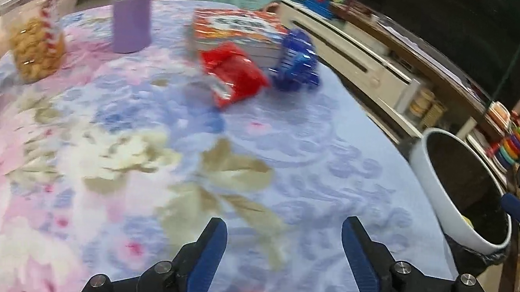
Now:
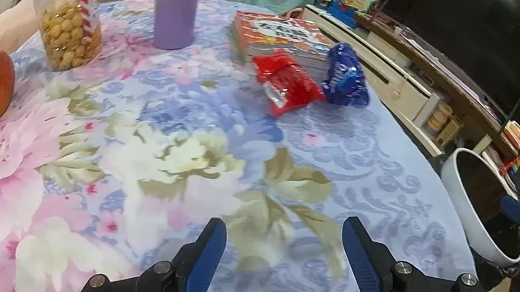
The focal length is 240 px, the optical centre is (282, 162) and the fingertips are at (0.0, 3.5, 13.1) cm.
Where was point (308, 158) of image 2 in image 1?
[249, 147]
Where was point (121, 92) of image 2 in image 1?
[79, 98]
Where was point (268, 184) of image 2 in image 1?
[203, 175]
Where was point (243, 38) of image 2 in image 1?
[195, 35]
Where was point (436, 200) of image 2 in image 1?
[401, 185]
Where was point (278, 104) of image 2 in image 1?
[223, 95]
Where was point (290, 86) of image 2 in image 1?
[235, 76]
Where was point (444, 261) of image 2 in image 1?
[412, 251]
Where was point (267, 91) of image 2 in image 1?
[211, 84]
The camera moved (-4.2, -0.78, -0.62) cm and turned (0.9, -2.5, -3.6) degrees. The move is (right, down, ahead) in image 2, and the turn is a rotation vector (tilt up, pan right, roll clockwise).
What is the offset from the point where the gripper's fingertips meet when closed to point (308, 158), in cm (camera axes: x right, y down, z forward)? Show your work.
Match in image 1: (249, 147)
Lens distortion: small
Corrected for the turn = (249, 147) rotated by (-0.9, 2.5, 3.6) degrees = (261, 149)
Shift in x = 261 - 308 = -47 px
Pixels from centre = 261 - 282 = -21 px
Depth = (focal length * move right - pixels from centre * move ahead) / shift = (240 * (-4.2) - (-21) * (-0.62)) / (-47) = (-1008 - 13.02) / (-47) = -1021.02 / (-47) = 21.7 cm
Right of the camera = (x - centre x) * depth / focal length = (308 - 282) * 21.7 / 240 = 2.4 cm
Down from the camera = (y - centre y) * depth / focal length = (158 - 162) * 21.7 / 240 = -0.4 cm
Offset = (right, down, depth) - fingertips = (2.4, -0.4, 21.7) - (0.0, 3.5, 13.1) = (2.4, -3.9, 8.6) cm
Is that point where the fingertips would close? no
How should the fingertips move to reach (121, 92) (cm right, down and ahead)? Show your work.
Match in image 1: (79, 98)
Lens distortion: too large to triangulate
Depth by eye: about 20.6 cm
Right of the camera: about -17.1 cm
Down from the camera: about -7.4 cm
Offset = (right, down, depth) - fingertips = (-17.1, -7.4, 20.6) - (0.0, 3.5, 13.1) = (-17.1, -10.9, 7.5) cm
Is that point where the fingertips would close? no
